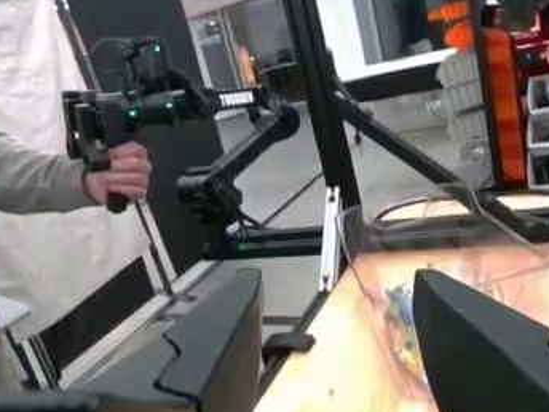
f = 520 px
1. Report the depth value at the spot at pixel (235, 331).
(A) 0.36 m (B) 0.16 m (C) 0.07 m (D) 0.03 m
C
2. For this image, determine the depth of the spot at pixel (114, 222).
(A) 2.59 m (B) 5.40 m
A
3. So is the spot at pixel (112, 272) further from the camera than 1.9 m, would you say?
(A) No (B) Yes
B
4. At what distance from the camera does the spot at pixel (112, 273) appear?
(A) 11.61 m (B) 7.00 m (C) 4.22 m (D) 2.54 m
D
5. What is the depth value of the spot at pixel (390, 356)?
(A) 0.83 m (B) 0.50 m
B
